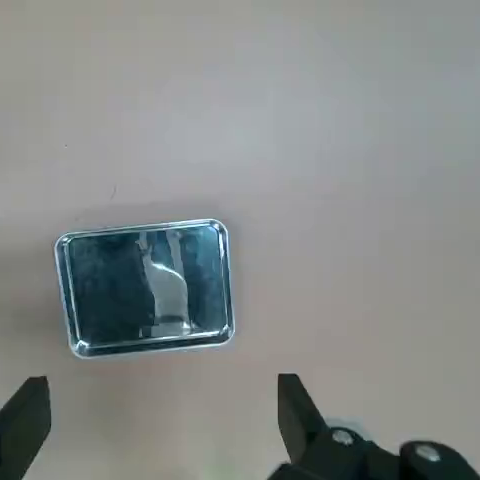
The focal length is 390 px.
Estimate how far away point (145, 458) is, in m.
0.67
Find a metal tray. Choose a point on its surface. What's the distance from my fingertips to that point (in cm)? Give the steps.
Where the fingertips would meet: pixel (167, 377), depth ~ 15.6 cm
Metal tray: pixel (145, 287), depth ~ 61.5 cm
Forward = object depth - fingertip depth = 61.5 - 15.6 = 45.9 cm
Right of the fingertips ~ -5.9 cm
Down from the fingertips ~ 1.8 cm
Total distance = sqrt(forward**2 + right**2 + down**2) = sqrt(45.9**2 + (-5.9)**2 + 1.8**2) = 46.3 cm
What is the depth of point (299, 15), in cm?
56.0
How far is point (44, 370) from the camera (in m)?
0.64
